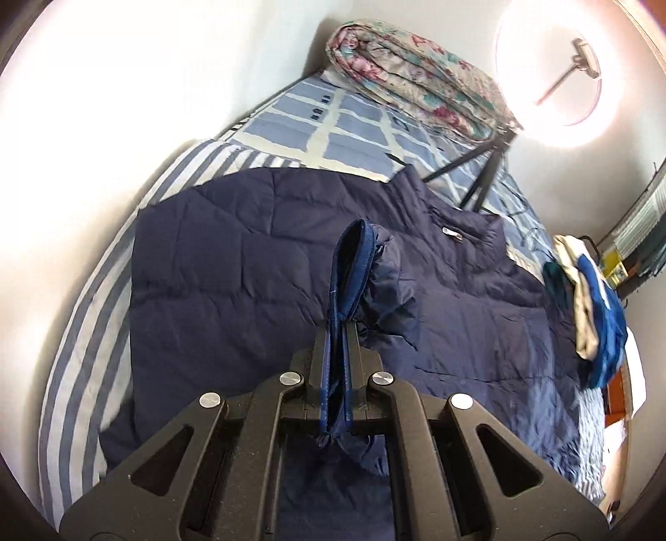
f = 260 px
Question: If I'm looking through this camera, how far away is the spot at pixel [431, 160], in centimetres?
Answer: 55.4 centimetres

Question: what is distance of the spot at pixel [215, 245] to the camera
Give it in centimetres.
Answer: 19.1 centimetres

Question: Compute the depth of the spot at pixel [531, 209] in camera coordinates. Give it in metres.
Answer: 0.786 metres

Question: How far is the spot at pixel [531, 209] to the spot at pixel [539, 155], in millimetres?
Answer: 792 millimetres

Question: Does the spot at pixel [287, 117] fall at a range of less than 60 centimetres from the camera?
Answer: yes

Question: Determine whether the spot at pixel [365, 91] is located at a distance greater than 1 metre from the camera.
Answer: no

